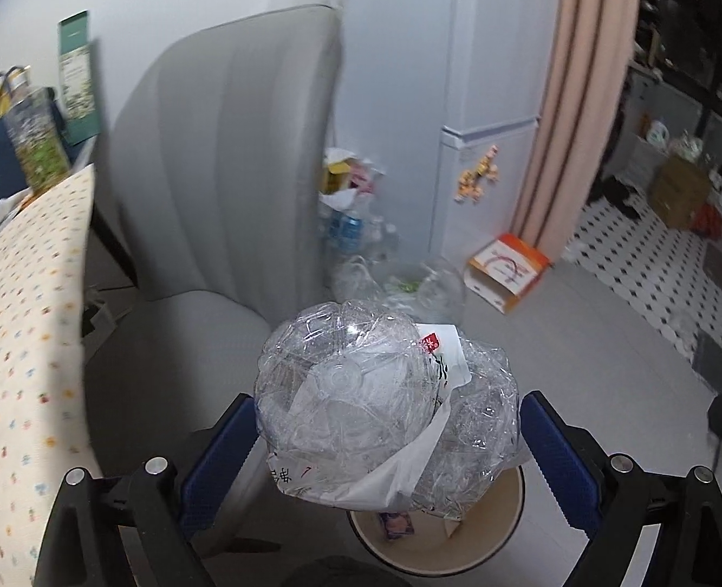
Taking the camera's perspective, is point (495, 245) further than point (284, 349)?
Yes

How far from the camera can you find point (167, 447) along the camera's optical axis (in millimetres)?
387

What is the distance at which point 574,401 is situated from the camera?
32.49 inches

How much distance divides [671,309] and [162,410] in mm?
1829

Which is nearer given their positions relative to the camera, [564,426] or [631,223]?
[564,426]

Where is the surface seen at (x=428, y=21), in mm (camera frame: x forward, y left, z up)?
(557, -136, 616)

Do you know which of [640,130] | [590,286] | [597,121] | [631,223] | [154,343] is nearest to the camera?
[154,343]

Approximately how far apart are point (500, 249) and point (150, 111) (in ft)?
3.683

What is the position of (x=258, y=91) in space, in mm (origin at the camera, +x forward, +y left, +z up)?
(322, 122, 232)

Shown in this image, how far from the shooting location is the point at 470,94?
2.039ft

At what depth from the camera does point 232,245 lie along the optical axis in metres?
0.488

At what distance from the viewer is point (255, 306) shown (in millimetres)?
538

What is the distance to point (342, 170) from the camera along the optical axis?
1012 millimetres

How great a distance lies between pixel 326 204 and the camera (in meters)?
0.908

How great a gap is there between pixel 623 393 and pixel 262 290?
1.114m

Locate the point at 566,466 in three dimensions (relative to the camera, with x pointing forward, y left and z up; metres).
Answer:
(0.067, -0.054, -0.046)

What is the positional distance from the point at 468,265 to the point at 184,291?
0.890 meters

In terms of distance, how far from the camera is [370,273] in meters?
0.901

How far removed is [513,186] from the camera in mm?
1016

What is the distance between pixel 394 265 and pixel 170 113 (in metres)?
0.714

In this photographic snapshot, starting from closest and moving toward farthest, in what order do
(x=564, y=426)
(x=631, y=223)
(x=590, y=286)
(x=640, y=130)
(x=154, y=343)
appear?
(x=564, y=426) → (x=154, y=343) → (x=590, y=286) → (x=631, y=223) → (x=640, y=130)

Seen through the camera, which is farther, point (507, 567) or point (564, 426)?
point (507, 567)

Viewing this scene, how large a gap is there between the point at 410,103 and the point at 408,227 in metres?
0.396
